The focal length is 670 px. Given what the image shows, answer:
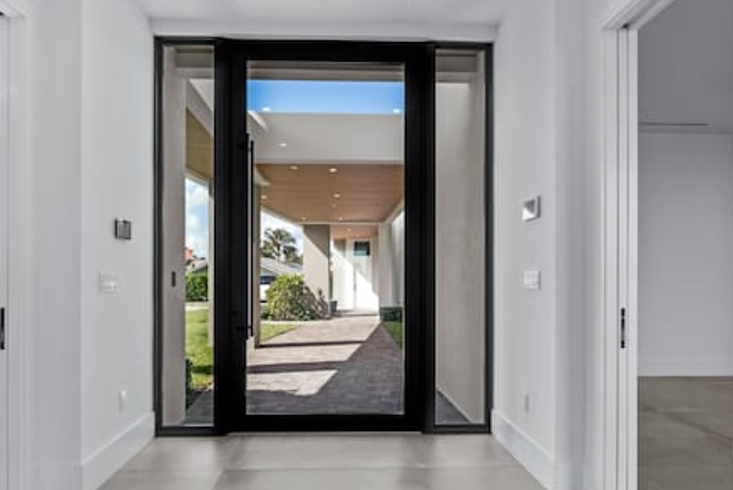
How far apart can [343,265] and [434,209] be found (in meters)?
0.73

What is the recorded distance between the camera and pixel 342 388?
455cm

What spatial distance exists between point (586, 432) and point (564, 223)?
1.03m

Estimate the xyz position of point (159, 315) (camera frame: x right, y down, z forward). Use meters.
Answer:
(-1.38, 0.47, 4.41)

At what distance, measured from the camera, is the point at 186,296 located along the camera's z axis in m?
4.54

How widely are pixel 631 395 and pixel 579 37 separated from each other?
1769 mm

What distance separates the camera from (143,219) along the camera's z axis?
4186mm

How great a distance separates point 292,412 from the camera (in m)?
4.51

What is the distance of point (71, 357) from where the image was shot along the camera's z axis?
10.3 feet

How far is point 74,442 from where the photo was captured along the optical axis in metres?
3.12

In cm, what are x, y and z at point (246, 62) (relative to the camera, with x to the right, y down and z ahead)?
(-83, -125, 461)

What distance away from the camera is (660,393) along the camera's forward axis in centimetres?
612

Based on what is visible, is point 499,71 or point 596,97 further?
point 499,71

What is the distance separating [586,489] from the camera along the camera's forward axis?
3206 mm

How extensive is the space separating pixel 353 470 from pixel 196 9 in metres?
2.96

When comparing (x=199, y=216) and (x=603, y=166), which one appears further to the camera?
(x=199, y=216)

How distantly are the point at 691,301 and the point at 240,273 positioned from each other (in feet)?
17.0

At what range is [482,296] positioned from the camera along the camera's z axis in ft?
15.0

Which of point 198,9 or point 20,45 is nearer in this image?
point 20,45

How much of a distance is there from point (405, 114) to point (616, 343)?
2.25 metres

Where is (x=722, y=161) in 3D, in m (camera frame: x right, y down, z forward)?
(3.86, -0.90, 7.34)
